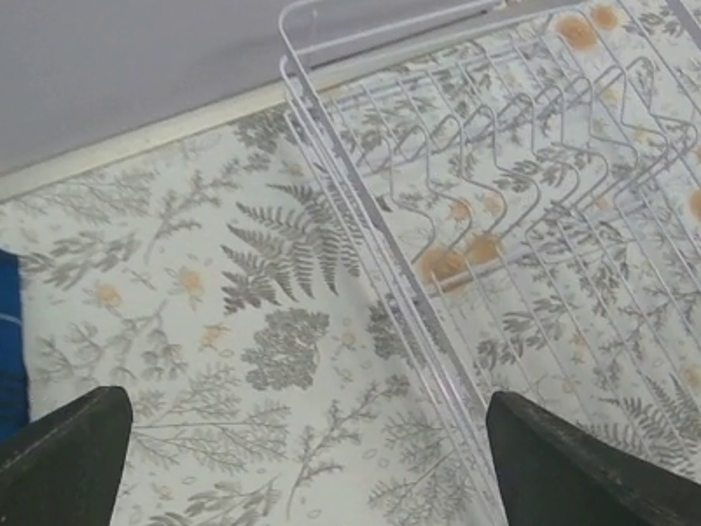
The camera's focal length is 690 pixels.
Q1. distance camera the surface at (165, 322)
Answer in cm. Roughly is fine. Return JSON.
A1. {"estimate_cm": 47}

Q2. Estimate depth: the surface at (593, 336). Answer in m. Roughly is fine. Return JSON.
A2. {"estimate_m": 0.54}

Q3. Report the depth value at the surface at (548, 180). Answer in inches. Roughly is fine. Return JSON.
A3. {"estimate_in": 23}

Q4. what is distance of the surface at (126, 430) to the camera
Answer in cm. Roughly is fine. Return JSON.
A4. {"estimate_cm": 15}

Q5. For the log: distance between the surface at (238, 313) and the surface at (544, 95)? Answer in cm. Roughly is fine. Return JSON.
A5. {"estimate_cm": 35}

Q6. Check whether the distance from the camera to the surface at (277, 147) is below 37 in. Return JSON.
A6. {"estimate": true}

